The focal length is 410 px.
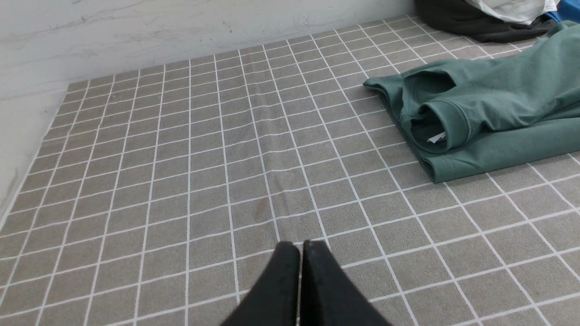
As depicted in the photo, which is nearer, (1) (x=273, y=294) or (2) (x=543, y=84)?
(1) (x=273, y=294)

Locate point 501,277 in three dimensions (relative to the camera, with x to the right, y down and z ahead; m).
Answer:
(0.182, 0.095, 0.357)

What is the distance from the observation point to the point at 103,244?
17.97 inches

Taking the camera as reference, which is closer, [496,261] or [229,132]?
[496,261]

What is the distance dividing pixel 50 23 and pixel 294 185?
0.570m

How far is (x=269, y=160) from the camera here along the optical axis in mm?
524

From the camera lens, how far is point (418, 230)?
407 mm

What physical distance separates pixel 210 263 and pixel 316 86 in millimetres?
348

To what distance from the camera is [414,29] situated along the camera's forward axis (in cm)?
75.4

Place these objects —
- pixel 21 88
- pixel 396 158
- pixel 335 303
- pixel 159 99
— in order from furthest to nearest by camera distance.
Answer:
1. pixel 21 88
2. pixel 159 99
3. pixel 396 158
4. pixel 335 303

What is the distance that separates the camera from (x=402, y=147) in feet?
1.659

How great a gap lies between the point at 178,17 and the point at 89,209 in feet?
1.375

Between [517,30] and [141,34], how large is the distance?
65.2 centimetres

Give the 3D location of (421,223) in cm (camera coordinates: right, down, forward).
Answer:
(13.0, 5.6, 41.3)

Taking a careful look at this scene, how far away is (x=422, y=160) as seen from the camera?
473 millimetres

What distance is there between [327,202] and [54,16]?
615 mm

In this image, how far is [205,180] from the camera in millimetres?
512

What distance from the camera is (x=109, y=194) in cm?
51.9

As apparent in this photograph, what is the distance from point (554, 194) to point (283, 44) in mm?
536

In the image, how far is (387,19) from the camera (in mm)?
807

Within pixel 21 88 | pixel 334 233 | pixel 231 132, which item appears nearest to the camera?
pixel 334 233

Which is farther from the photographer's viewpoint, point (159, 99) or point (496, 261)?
point (159, 99)

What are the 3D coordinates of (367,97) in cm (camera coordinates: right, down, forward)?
(11.2, -10.5, 60.5)
